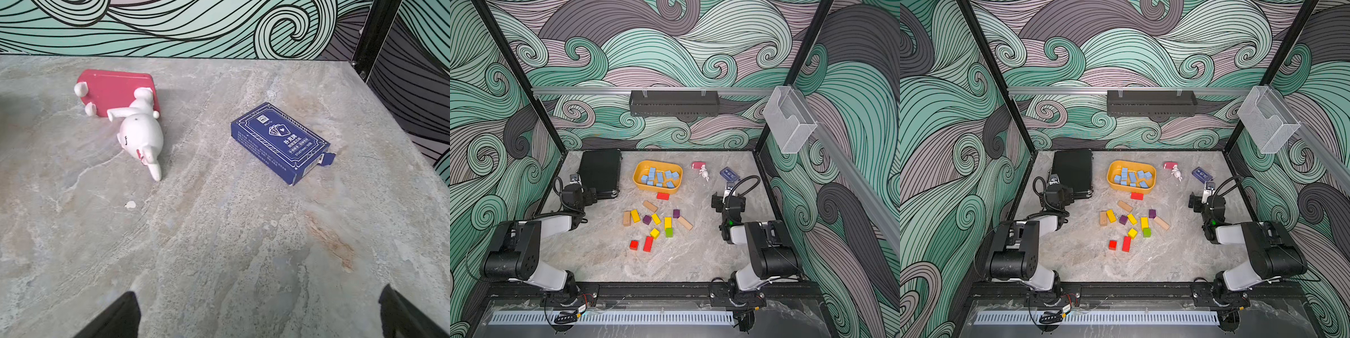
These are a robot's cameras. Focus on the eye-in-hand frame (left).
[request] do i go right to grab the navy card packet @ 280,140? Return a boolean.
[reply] True
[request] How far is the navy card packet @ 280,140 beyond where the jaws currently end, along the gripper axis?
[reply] 0.179 meters.
